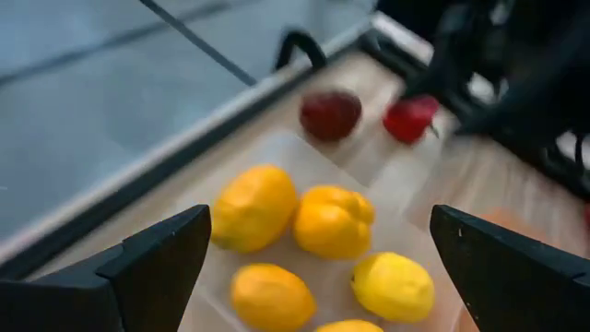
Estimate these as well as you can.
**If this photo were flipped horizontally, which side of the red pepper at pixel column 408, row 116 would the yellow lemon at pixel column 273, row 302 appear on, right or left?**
right

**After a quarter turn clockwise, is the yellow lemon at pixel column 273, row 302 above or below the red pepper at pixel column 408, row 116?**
above

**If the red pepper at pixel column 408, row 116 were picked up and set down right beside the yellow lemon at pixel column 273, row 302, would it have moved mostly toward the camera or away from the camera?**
toward the camera

